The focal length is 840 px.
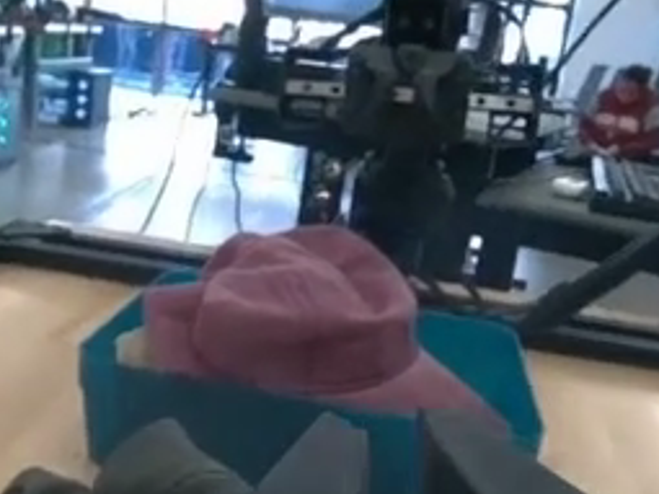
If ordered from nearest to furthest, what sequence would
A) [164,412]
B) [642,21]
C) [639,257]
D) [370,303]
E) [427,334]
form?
[164,412]
[370,303]
[427,334]
[639,257]
[642,21]

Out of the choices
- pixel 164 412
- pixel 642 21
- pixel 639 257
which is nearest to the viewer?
pixel 164 412

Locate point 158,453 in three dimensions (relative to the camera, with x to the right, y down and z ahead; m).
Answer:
(-0.054, 0.066, 0.262)

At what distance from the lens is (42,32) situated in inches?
195.81

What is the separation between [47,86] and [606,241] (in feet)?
15.280

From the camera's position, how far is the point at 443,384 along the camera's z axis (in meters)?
0.488

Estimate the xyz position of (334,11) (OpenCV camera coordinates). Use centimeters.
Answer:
(0.7, -37.9, 137.3)

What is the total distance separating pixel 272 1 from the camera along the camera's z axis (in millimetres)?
1225

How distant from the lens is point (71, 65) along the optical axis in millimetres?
4959

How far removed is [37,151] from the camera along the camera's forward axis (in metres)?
5.123

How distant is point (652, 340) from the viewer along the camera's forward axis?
788 millimetres

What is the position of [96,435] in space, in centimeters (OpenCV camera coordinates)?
(-12.8, 10.4, 45.1)

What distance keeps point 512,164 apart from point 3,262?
79.2cm

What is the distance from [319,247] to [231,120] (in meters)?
0.724

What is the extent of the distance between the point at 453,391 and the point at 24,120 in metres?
5.135

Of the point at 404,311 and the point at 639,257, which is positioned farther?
the point at 639,257

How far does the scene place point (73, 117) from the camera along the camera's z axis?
5151mm

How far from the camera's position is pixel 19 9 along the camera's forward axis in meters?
4.696

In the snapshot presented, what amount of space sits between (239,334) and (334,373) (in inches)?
2.22

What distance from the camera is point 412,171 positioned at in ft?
2.381

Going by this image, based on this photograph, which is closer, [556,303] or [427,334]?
[427,334]

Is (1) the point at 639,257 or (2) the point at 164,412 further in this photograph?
(1) the point at 639,257

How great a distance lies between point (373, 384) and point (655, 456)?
0.245 meters
